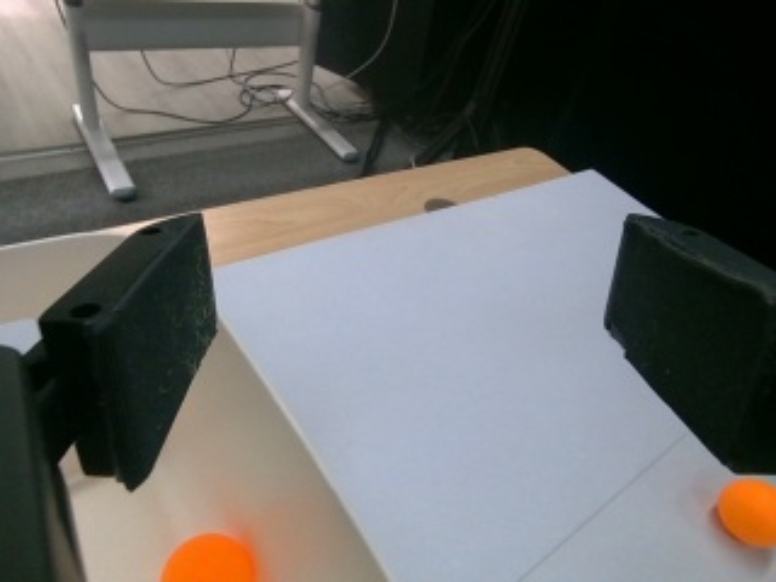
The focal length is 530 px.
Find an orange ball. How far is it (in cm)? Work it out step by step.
Position in the image: (755, 505)
Opposite edges: (742, 541), (770, 485)
Size in pixels = √((770 − 742)² + (541 − 485)²) = 63 px
Physical size ≈ 4.0 cm
Distance = focal length × physical size ÷ size in pixels = 530 × 4.0 ÷ 63 = 33.7 cm
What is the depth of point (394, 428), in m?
0.348
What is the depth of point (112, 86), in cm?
198.6
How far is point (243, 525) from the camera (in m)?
0.237
